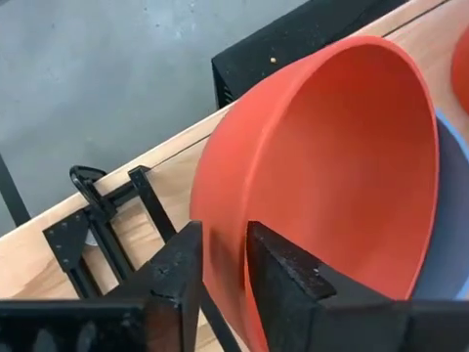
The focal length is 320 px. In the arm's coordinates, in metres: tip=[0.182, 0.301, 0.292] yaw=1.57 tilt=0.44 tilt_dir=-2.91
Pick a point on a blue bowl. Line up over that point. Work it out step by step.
Blue bowl: pixel (457, 225)
Where the gripper would land: (225, 234)
Gap right in the image ≈ 0.133 m
Gap up in the image ≈ -0.004 m
Image right, in the arm's axes = (cos(yaw), sin(yaw)) = (cos(1.57), sin(1.57)) = (0.001, 1.000)
Image up, in the arm's axes = (-sin(yaw), cos(yaw)) = (-1.000, 0.001)
Move = gap right × image right + gap up × image up = 0.133 × (0.001, 1.000) + (-0.004) × (-1.000, 0.001) = (0.004, 0.133) m
Goal = tip + move = (0.182, 0.301) + (0.004, 0.133) = (0.186, 0.434) m
Length of the move = √(0.004² + 0.133²) = 0.133 m
Already lined up (within 0.02 m)? 0.133 ≥ 0.02, so no
